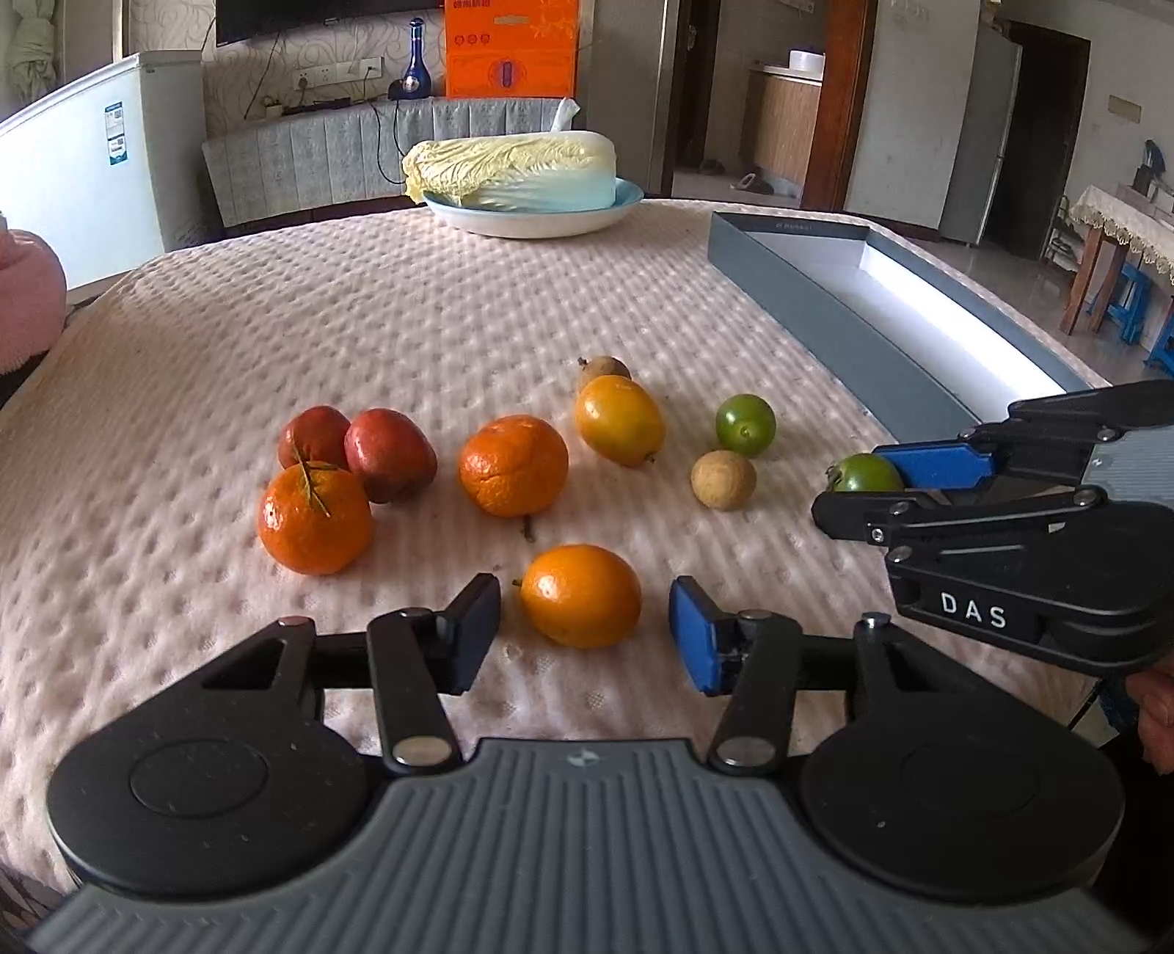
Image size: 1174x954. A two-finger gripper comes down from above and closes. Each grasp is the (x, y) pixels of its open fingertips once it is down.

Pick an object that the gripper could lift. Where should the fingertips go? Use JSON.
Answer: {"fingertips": [[671, 497], [769, 492]]}

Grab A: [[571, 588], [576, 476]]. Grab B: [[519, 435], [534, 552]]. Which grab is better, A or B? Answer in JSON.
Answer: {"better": "B", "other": "finger_hits_object"}

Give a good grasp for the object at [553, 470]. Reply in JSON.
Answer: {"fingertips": [[446, 445], [590, 546]]}

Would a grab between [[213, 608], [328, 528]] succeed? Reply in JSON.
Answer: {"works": false, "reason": "finger_hits_object"}

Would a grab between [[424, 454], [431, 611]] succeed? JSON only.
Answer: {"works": false, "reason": "misses"}

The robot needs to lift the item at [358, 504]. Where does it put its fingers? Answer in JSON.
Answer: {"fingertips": [[244, 571], [399, 506]]}

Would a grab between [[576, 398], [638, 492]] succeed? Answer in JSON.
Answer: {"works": true}

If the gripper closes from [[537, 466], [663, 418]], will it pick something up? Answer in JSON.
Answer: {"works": false, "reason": "blocked"}

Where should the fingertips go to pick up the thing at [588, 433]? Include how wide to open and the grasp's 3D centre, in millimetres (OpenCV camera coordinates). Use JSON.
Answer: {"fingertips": [[571, 413], [671, 461]], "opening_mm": 49, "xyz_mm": [14, -10, 227]}

